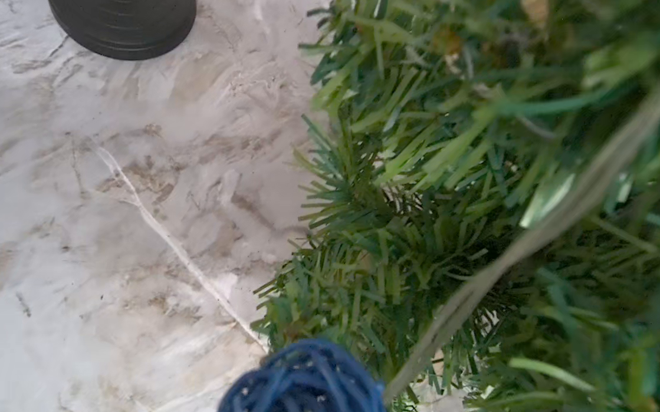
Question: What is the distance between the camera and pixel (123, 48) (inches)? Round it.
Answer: I'd estimate 12 inches.

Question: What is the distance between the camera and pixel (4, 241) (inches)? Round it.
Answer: I'd estimate 10 inches.

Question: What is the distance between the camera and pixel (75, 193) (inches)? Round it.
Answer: I'd estimate 11 inches.

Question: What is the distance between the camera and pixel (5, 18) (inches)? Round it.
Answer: I'd estimate 11 inches.

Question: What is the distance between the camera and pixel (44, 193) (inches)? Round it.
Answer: I'd estimate 10 inches.

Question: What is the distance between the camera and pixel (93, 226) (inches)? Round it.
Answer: I'd estimate 11 inches.

